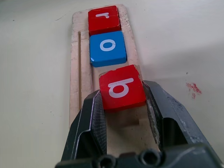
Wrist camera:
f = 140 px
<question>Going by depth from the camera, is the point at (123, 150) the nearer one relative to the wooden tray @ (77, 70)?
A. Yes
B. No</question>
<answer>A. Yes</answer>
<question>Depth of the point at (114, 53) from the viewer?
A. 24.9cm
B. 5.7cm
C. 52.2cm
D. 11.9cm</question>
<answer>D. 11.9cm</answer>
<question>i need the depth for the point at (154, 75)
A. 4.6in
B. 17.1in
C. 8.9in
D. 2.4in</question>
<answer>A. 4.6in</answer>
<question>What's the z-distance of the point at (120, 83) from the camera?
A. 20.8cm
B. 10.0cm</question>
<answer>B. 10.0cm</answer>
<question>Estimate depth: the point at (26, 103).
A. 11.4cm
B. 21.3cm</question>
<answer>A. 11.4cm</answer>
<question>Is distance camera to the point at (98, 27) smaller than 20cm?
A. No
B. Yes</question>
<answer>B. Yes</answer>
